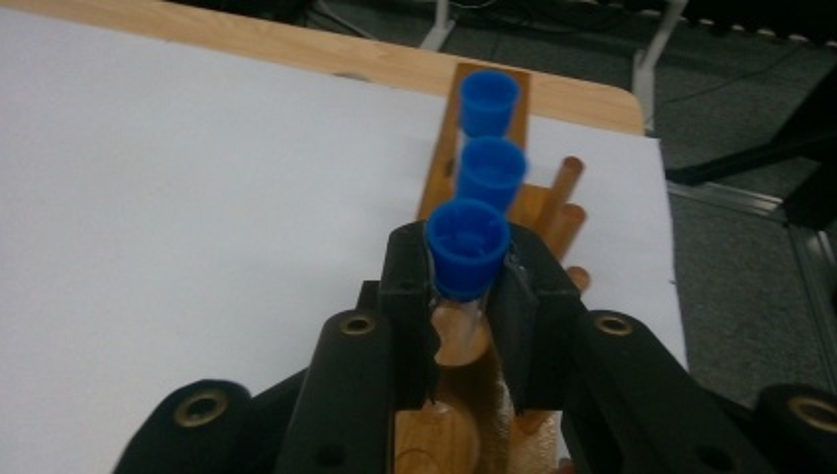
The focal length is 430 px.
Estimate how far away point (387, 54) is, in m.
0.40
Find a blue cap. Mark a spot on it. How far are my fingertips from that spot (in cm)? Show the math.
Where the fingertips would meet: at (451, 261), depth ≈ 11.2 cm
Blue cap: at (468, 236), depth ≈ 8.5 cm
Ahead = object depth - fingertip depth = 8.5 - 11.2 = -2.7 cm
Right of the fingertips ≈ 0.1 cm
Down from the fingertips ≈ -0.7 cm
Straight-line distance = sqrt(ahead^2 + right^2 + down^2) = sqrt((-2.7)^2 + 0.1^2 + (-0.7)^2) = 2.8 cm
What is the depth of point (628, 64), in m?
1.57
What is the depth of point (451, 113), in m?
0.18
